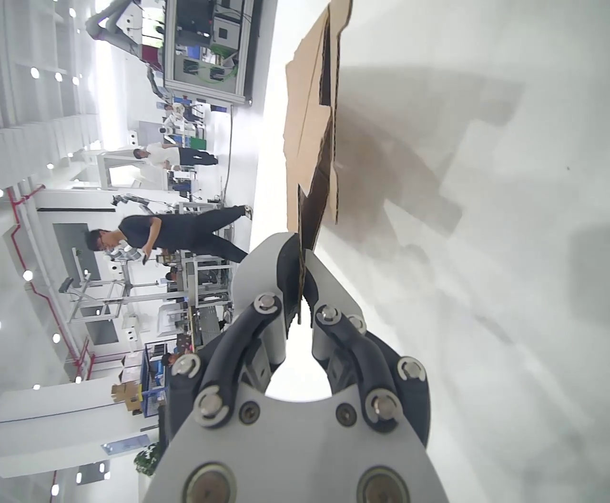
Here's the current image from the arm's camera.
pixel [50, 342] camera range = 4.14 m
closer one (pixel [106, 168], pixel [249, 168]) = Pixel [249, 168]
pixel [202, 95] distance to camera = 2.40 m
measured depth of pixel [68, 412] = 3.54 m
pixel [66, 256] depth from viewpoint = 4.95 m
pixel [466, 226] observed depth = 0.12 m
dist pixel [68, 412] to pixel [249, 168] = 5.16 m
